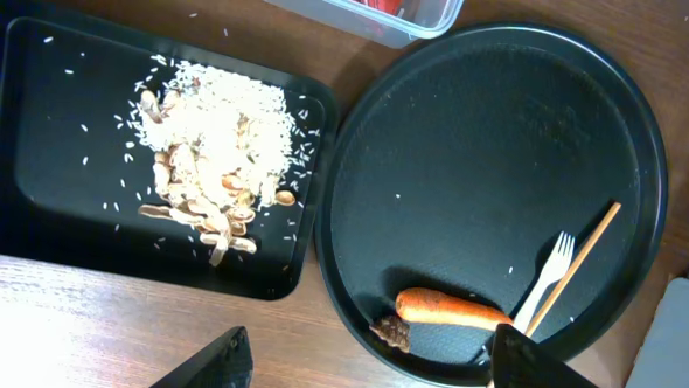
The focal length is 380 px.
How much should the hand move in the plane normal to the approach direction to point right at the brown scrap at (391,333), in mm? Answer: Right by 17 millimetres / down by 198 millimetres
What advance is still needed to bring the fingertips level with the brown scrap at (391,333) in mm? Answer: 208 millimetres
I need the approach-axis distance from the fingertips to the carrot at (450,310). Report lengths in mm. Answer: 220 millimetres
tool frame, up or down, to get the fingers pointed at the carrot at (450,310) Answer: Down
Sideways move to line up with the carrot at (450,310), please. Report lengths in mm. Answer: Right by 74 millimetres
